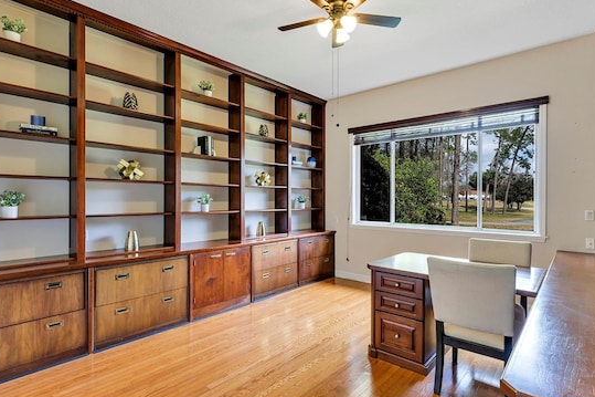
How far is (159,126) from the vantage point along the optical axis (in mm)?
3741

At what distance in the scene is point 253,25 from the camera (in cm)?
316

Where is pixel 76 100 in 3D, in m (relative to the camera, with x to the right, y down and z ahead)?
(-1.88, -0.84, 2.87)

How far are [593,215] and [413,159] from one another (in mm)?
2099

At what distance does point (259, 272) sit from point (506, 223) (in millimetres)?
3050

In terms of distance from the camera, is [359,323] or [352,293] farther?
[352,293]

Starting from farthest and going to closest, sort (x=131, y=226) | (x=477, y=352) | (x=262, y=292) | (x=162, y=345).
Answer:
(x=262, y=292) > (x=131, y=226) > (x=162, y=345) > (x=477, y=352)

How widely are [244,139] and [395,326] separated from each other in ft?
9.47

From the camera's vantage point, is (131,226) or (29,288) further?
(131,226)

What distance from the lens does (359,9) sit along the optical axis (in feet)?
9.52

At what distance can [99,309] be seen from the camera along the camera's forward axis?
286cm

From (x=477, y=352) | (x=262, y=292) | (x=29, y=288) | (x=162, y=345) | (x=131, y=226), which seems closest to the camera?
(x=477, y=352)

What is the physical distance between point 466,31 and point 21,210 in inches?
170

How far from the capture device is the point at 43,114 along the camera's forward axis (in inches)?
115

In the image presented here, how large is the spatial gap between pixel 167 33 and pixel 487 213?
13.6ft

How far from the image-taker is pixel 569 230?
136 inches

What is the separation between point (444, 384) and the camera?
2317 millimetres

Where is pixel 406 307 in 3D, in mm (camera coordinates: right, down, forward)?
(820, 818, 2489)

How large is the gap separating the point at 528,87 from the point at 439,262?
111 inches

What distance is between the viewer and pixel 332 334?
3.18 meters

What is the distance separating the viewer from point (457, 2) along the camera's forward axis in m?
2.73

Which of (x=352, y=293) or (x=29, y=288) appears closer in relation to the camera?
(x=29, y=288)

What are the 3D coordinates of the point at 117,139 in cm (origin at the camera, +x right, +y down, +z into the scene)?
(-183, -59, 342)
